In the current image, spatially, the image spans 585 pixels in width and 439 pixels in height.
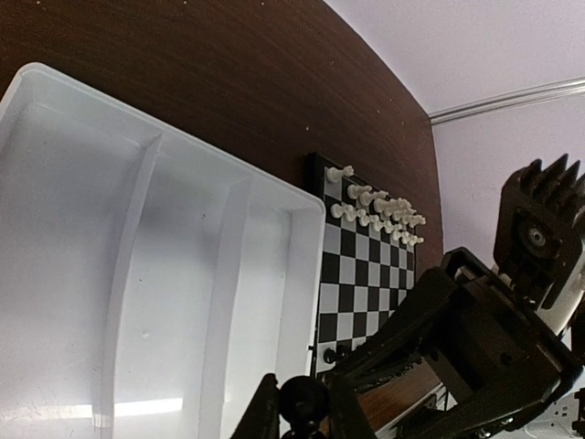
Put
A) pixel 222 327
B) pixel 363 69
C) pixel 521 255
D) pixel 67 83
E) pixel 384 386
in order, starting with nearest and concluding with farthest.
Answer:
pixel 521 255 → pixel 67 83 → pixel 222 327 → pixel 384 386 → pixel 363 69

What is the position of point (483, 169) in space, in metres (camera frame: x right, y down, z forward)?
(0.489, -0.156, 0.712)

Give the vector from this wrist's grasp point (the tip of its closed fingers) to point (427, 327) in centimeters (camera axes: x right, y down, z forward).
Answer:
(6.4, -0.2, 5.0)

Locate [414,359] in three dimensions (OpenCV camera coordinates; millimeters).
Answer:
(69, 80, 166)

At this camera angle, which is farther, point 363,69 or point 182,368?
point 363,69

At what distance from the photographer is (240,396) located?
0.237m

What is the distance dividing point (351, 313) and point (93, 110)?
0.322m

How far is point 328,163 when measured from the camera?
1.141ft

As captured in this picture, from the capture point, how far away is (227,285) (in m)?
0.224

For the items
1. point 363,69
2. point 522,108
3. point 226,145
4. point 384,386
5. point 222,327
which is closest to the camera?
point 222,327

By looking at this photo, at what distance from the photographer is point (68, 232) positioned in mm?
156

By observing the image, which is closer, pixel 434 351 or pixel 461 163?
pixel 434 351

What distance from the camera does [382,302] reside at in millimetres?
406

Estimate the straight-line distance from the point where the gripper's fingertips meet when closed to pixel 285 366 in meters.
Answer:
0.188

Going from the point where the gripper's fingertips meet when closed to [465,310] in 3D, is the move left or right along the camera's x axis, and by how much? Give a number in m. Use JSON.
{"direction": "right", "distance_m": 0.081}

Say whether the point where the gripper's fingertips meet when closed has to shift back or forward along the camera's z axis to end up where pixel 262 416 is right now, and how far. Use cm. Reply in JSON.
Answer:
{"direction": "back", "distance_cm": 2.6}

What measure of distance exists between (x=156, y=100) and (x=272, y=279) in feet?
0.614

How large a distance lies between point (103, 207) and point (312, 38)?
367 mm

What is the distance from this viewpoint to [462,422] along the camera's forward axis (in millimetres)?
93

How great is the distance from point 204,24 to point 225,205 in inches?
7.42

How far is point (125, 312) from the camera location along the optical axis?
0.588 ft

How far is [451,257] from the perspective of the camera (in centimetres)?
15.6

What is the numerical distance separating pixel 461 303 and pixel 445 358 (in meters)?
0.040

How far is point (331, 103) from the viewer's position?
39.8 centimetres

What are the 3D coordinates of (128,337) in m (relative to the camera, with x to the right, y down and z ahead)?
(-0.116, 0.074, 0.177)

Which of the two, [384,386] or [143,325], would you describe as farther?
[384,386]

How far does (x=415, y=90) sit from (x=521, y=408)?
0.780 metres
